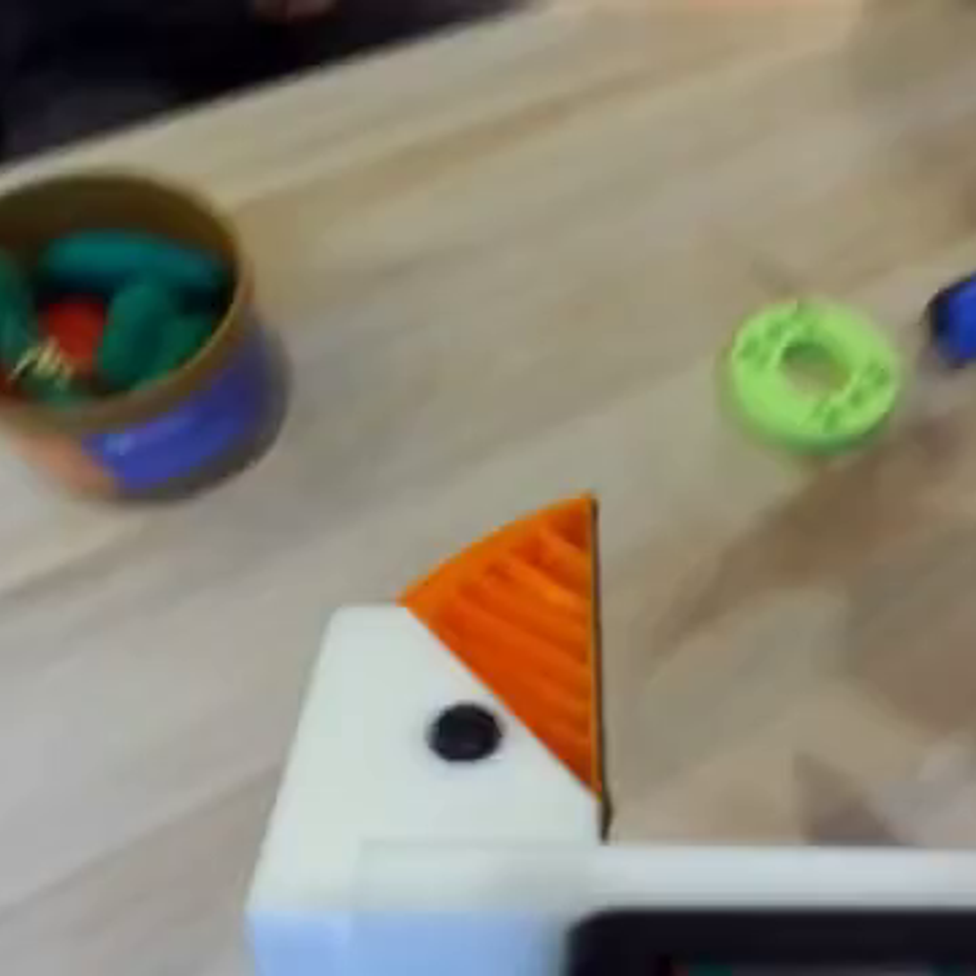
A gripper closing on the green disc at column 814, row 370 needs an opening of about 8.6 cm.
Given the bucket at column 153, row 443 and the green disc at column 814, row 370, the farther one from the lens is the green disc.
